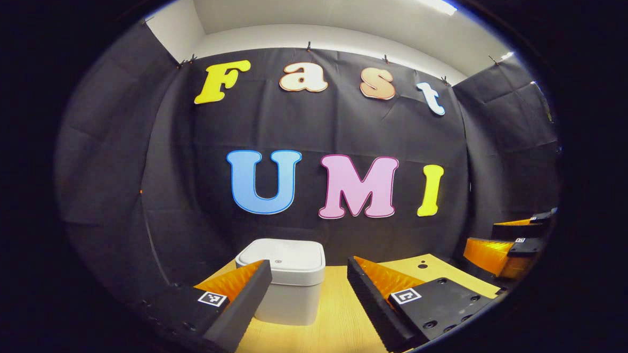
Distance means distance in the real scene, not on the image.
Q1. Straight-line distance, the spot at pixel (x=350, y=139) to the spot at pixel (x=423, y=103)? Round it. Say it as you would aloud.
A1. fifty-four centimetres

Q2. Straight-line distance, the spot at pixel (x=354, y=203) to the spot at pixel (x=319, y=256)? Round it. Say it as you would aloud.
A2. forty centimetres

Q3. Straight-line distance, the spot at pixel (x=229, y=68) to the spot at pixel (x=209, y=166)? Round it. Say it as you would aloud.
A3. sixty-two centimetres

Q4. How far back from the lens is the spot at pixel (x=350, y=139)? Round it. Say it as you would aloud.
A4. seventy-two centimetres

